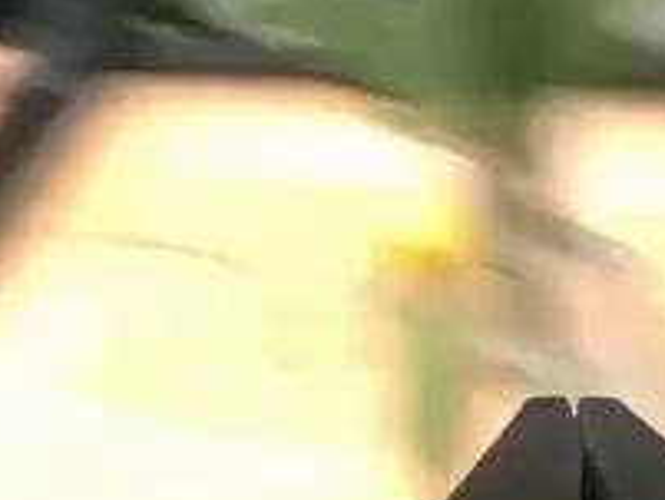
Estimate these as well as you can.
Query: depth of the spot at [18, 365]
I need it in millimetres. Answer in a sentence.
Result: The distance from the camera to the spot at [18, 365] is 571 millimetres.
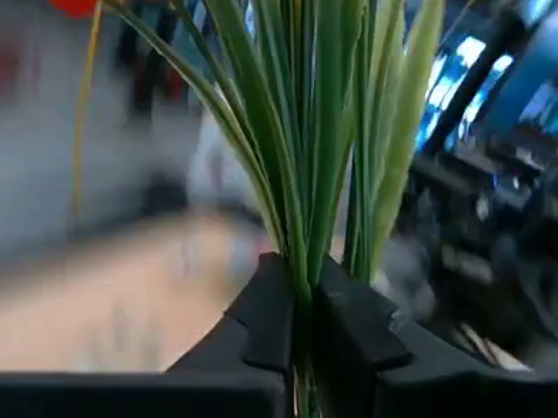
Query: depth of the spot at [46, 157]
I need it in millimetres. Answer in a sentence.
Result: The distance from the camera to the spot at [46, 157] is 2587 millimetres.
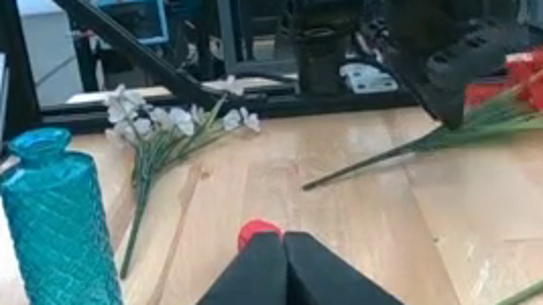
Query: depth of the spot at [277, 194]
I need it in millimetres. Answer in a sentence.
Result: The distance from the camera to the spot at [277, 194] is 563 millimetres.
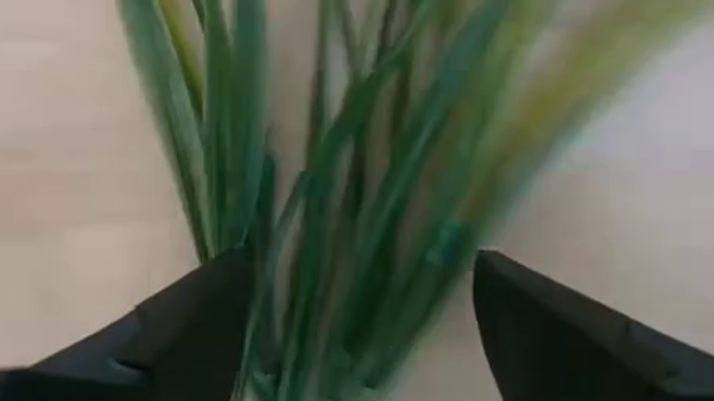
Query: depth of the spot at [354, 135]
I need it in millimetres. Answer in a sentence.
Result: The distance from the camera to the spot at [354, 135] is 107 millimetres.
